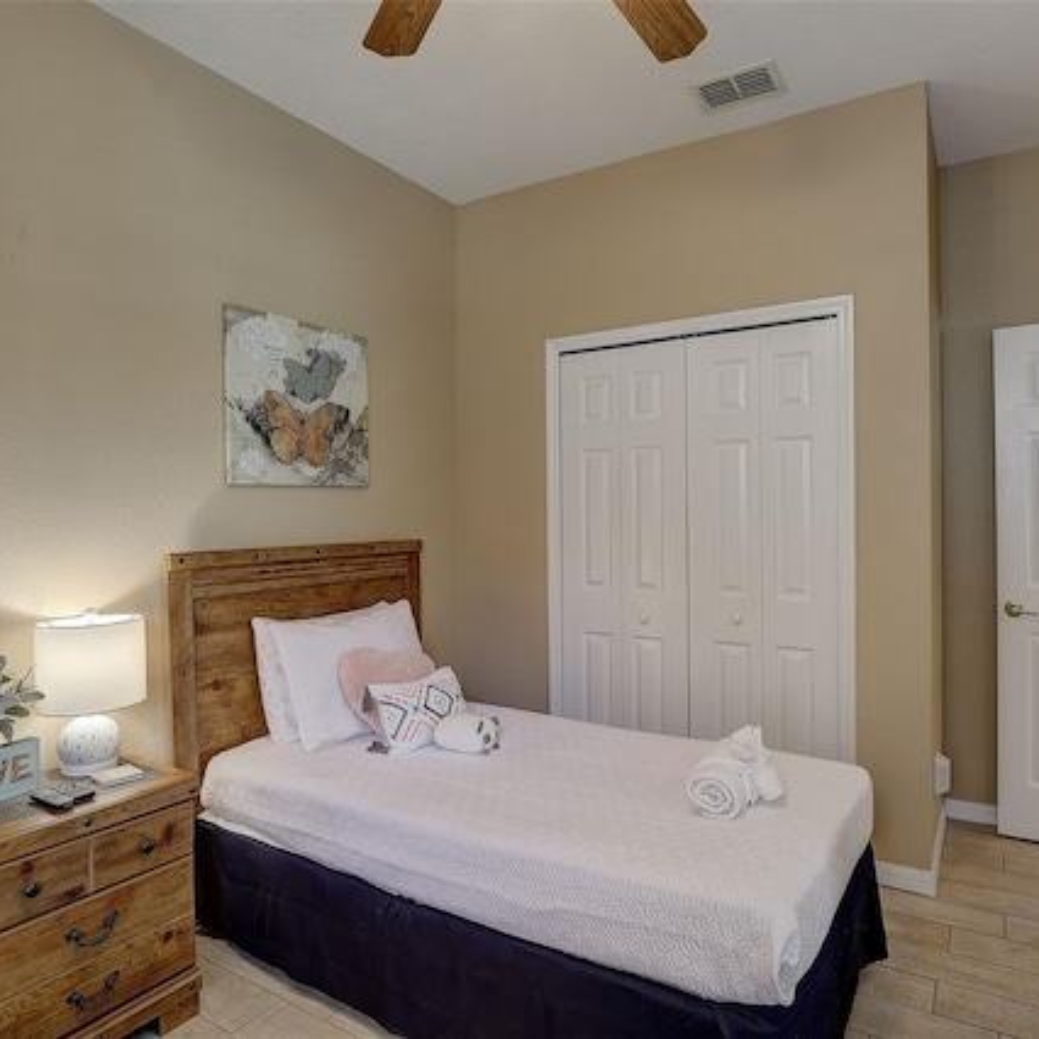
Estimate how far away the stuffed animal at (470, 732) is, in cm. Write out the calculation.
Edges: (434, 728), (500, 736)
Physical size ≈ 22.8 cm
Size in pixels = sqrt((500 - 434)^2 + (736 - 728)^2) = 66 px
Focal length ≈ 720 px
Depth = focal length * physical size / size in pixels = 720 * 22.8 / 66 = 248.7 cm
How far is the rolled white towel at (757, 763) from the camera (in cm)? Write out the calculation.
Edges: (732, 732), (782, 799)
Physical size ≈ 23.3 cm
Size in pixels = sqrt((782 - 732)^2 + (799 - 732)^2) = 84 px
Depth = focal length * physical size / size in pixels = 720 * 23.3 / 84 = 199.7 cm
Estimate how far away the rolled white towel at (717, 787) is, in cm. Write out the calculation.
Edges: (685, 789), (754, 789)
Physical size ≈ 18.4 cm
Size in pixels = 754 - 685 = 69 px
Depth = focal length * physical size / size in pixels = 720 * 18.4 / 69 = 192.0 cm
